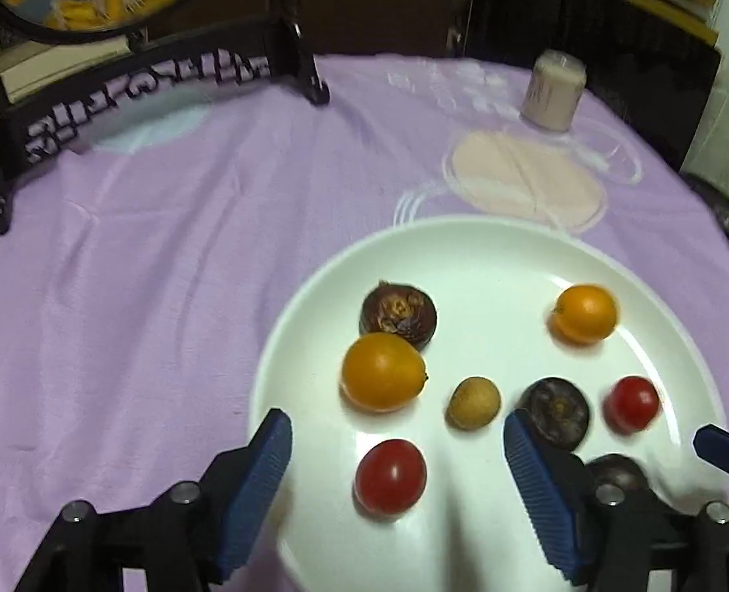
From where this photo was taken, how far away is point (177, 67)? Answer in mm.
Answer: 349
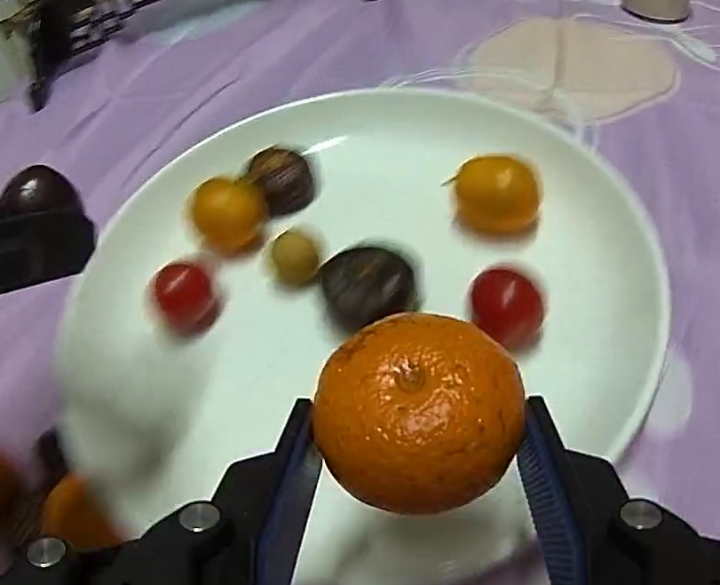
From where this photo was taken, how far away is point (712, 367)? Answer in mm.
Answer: 183
